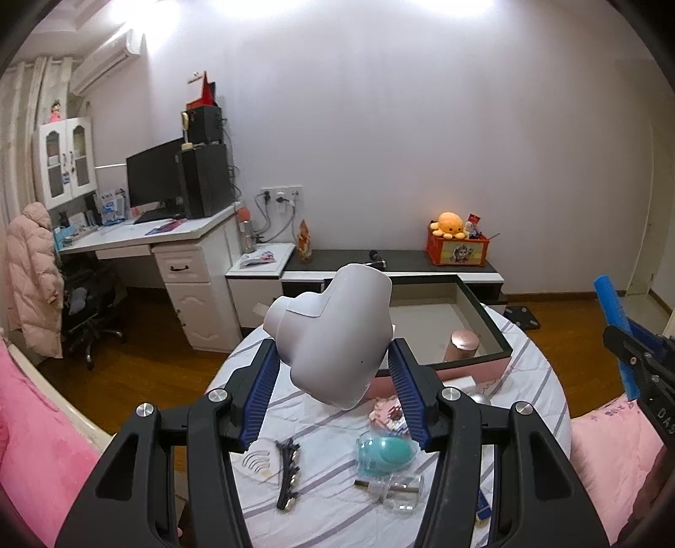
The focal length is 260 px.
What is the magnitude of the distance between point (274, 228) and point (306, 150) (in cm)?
50.4

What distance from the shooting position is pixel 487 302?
4.007 feet

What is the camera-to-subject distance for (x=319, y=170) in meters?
1.363

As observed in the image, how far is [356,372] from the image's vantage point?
9.0cm

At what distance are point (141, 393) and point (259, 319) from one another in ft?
2.752

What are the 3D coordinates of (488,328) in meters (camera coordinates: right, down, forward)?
(0.262, 0.084, 0.370)

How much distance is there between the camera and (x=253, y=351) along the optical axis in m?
0.413

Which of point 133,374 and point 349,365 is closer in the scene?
point 349,365

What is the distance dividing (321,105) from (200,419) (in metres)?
1.484

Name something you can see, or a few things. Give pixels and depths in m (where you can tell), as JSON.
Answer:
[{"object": "black hair clip", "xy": [289, 472], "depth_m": 0.223}, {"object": "rose-gold cylinder", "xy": [461, 344], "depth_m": 0.330}, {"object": "clear case", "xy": [385, 451]}, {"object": "heart-shaped card", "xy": [260, 462], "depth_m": 0.240}, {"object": "clear bottle", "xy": [392, 489]}, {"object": "round table", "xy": [535, 380], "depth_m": 0.298}]

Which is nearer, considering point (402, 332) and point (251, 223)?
point (402, 332)

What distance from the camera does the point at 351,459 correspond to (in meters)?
0.246

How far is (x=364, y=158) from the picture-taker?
131.3 centimetres

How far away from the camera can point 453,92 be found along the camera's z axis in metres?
1.065

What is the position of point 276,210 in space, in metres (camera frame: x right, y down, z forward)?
(-0.320, -0.395, 1.480)

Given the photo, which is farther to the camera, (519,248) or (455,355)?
(519,248)

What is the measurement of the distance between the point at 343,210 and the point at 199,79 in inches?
43.96

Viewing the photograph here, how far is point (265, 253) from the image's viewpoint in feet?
4.724
